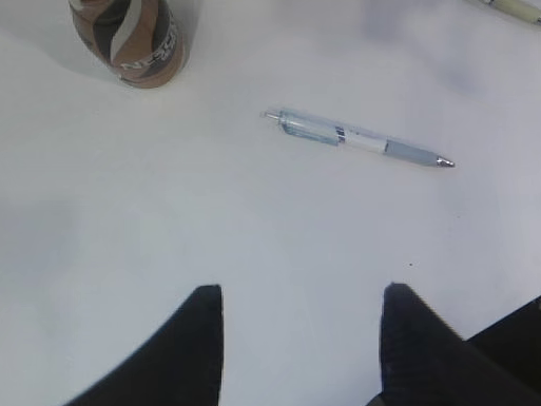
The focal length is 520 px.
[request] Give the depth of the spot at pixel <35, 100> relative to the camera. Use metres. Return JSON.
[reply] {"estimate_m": 0.392}
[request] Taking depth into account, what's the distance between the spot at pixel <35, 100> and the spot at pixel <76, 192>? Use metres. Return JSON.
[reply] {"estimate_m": 0.075}
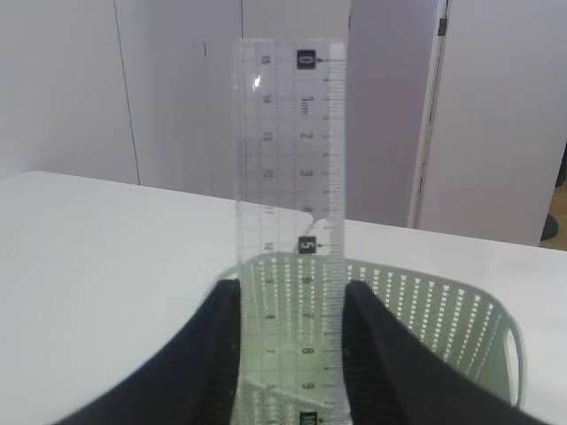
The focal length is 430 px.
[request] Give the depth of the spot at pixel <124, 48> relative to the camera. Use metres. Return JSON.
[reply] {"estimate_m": 1.227}
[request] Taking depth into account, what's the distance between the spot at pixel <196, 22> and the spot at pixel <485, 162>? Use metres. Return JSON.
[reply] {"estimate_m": 1.130}
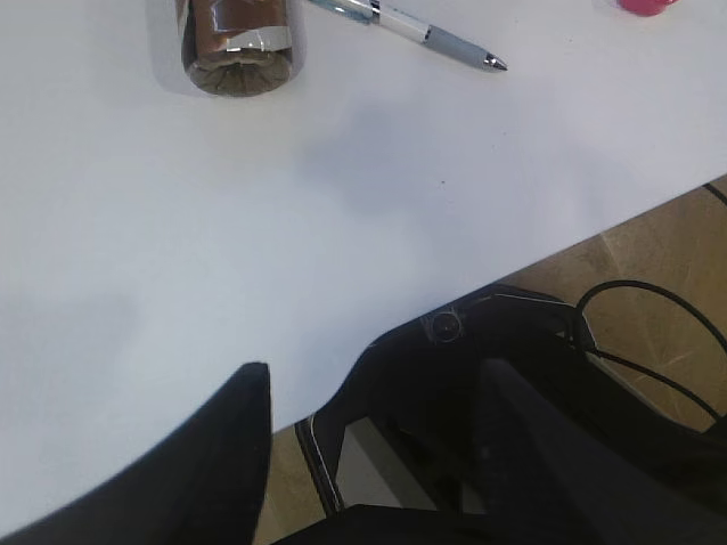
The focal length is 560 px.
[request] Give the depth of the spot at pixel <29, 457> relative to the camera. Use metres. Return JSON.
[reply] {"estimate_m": 0.303}
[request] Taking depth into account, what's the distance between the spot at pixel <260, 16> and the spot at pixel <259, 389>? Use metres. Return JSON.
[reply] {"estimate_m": 0.232}
